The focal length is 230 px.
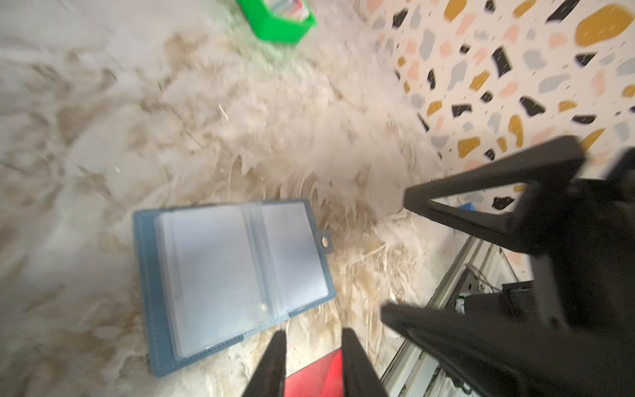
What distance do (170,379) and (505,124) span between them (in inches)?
27.04

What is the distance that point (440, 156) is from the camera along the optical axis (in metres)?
0.62

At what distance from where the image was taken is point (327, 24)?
448 millimetres

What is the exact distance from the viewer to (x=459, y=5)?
53.6 cm

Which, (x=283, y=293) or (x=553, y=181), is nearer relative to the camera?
(x=553, y=181)

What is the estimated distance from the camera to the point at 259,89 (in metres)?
0.28

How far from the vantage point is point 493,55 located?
1.699 ft

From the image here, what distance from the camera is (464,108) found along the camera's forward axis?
570mm

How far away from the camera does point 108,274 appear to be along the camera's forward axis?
14.3cm

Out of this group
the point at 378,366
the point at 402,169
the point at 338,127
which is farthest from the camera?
the point at 402,169

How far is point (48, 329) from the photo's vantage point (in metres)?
0.12

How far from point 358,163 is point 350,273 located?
15.7 centimetres

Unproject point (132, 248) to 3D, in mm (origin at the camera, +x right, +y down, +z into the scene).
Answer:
(-124, 32, 155)

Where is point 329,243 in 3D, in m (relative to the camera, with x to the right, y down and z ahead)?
(0.013, 0.048, 0.261)

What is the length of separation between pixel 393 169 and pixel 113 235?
375 millimetres

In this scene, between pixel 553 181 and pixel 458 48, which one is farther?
pixel 458 48

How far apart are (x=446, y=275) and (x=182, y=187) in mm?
401

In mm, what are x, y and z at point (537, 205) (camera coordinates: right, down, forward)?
(105, 3, 113)

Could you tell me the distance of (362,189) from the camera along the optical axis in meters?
0.33

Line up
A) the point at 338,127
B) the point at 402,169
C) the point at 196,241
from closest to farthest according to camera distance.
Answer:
the point at 196,241 → the point at 338,127 → the point at 402,169

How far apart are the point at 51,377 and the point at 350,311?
217 mm

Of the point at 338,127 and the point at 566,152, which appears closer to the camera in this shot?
the point at 566,152

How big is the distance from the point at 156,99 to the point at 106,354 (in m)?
0.18
